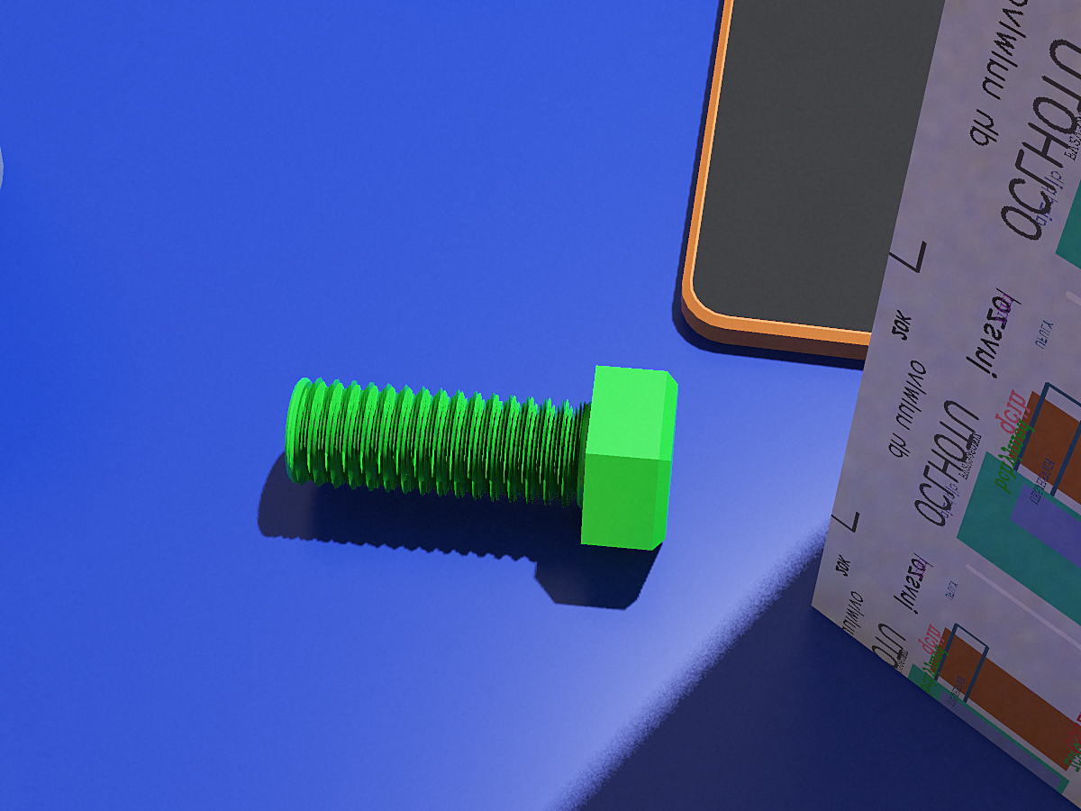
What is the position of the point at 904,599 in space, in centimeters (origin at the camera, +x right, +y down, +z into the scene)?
(6.0, 3.2, 29.7)

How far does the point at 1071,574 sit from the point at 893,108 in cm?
14.7

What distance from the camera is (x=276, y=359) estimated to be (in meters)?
0.36

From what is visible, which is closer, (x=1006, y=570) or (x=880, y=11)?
(x=1006, y=570)

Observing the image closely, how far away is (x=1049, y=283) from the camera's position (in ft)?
0.71

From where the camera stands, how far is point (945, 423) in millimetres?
254

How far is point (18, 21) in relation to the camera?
16.07 inches

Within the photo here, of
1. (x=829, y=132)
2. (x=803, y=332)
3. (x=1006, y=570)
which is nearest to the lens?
(x=1006, y=570)

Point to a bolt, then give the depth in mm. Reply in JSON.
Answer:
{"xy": [501, 447], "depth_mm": 320}

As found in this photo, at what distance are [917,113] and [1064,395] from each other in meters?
0.16

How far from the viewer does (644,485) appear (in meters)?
0.31

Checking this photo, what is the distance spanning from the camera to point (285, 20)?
0.41 m

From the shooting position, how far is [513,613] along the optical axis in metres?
0.33

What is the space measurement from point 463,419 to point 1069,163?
14.4cm

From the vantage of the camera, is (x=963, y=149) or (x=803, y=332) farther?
(x=803, y=332)

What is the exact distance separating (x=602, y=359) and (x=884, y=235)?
61 millimetres

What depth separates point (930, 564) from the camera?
11.15 inches

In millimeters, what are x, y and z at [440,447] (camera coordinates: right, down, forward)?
(-18, 7, 319)
